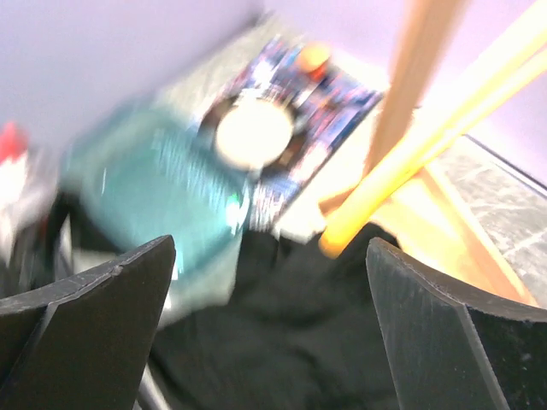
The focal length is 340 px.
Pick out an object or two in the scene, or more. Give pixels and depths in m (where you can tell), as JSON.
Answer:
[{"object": "hanger", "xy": [427, 154]}, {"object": "skirt", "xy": [299, 342], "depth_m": 0.483}]

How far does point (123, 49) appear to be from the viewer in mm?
690

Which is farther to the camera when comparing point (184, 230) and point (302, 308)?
point (184, 230)

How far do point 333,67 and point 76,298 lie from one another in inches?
30.88

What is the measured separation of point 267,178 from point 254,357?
1.049 ft

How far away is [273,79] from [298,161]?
0.234 metres

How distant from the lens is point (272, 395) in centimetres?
47.0

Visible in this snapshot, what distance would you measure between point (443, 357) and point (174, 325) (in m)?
0.482

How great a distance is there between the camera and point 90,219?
379 millimetres

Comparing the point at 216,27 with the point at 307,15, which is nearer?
the point at 307,15

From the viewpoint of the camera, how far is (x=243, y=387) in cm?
46.4

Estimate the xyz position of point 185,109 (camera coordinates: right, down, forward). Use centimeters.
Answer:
(-21.8, -21.7, 77.4)

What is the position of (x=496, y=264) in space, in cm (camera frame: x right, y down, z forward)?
(32.9, 9.3, 50.6)

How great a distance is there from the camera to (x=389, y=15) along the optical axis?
59.3cm

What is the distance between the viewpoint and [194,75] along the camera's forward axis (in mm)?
819

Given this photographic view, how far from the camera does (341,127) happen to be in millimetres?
686

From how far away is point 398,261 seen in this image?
112 millimetres

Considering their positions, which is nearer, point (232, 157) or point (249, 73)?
point (232, 157)
